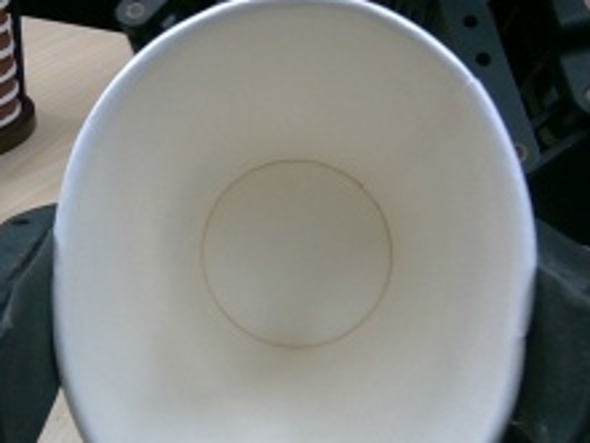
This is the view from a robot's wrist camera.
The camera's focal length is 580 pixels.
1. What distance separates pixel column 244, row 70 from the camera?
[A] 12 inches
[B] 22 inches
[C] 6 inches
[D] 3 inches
[D] 3 inches
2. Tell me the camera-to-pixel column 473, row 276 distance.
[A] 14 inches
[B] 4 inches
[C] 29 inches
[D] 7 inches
[B] 4 inches
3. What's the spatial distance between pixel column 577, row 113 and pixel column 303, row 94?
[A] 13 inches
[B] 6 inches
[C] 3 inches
[C] 3 inches
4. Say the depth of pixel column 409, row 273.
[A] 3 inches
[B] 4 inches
[B] 4 inches
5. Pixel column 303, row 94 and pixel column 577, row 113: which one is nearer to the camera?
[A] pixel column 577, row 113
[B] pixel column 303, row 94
[B] pixel column 303, row 94
